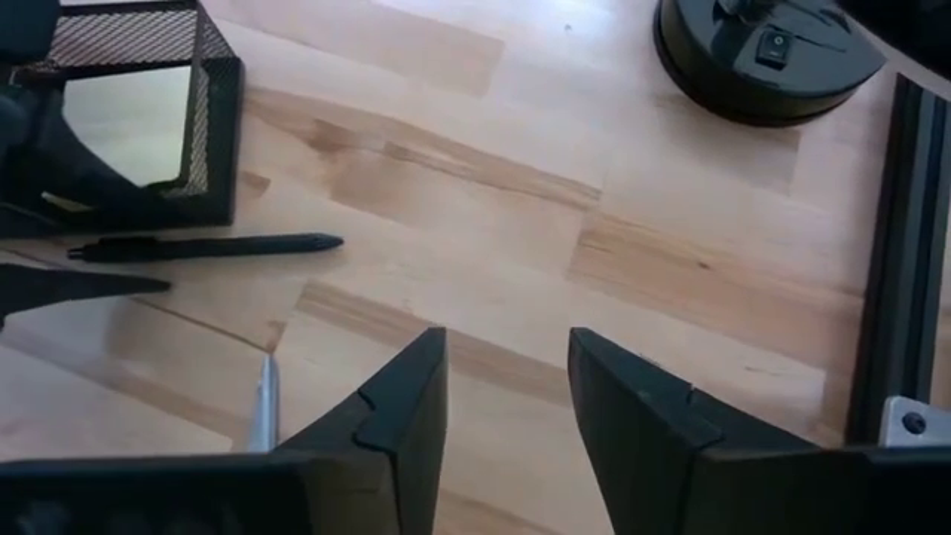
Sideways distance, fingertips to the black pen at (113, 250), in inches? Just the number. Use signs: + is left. +8.0
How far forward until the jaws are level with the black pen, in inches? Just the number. 5.8
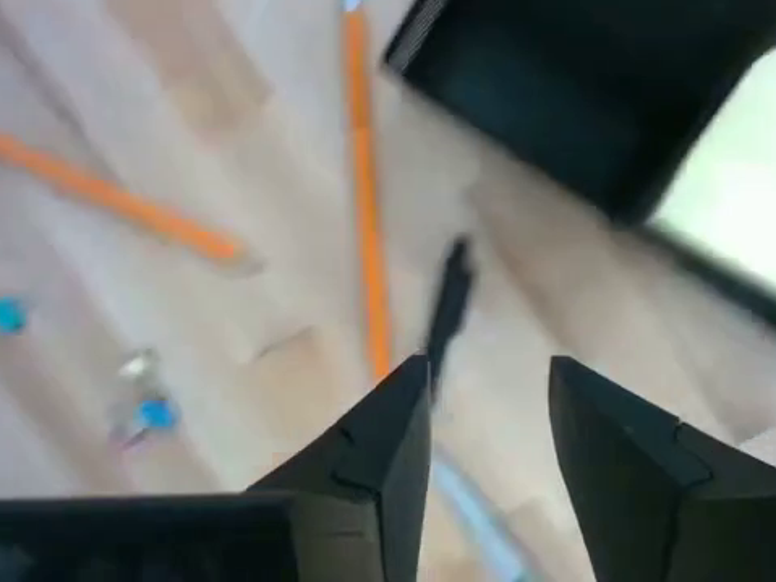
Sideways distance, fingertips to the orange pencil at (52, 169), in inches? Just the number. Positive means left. +7.9
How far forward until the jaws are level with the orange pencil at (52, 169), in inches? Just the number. 6.2
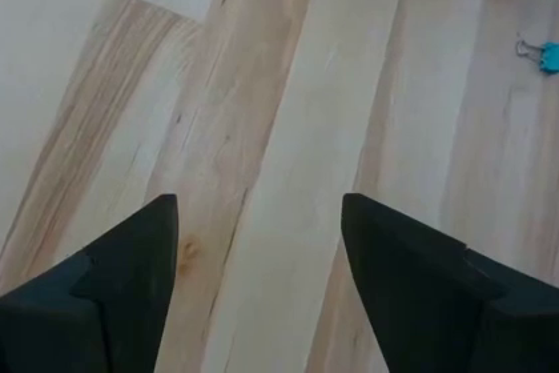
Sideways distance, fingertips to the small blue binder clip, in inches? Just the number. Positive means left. -6.4
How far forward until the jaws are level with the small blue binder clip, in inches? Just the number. 5.2
